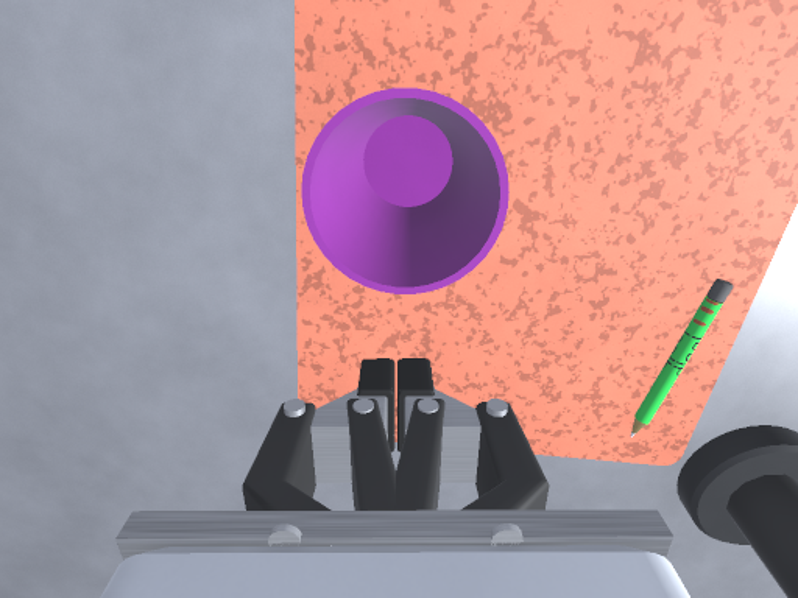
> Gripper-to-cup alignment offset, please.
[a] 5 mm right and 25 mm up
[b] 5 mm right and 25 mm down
a
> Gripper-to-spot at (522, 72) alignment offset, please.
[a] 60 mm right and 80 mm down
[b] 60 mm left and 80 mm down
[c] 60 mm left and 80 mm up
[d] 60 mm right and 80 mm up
d
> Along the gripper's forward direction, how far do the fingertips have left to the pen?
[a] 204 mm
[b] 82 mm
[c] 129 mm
c
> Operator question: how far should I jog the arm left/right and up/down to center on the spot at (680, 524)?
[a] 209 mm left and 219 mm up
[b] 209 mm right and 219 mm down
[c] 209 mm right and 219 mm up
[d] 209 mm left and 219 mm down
b
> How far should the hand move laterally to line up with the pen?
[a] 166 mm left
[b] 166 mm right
b
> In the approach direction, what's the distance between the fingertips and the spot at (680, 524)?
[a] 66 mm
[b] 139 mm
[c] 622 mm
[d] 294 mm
b
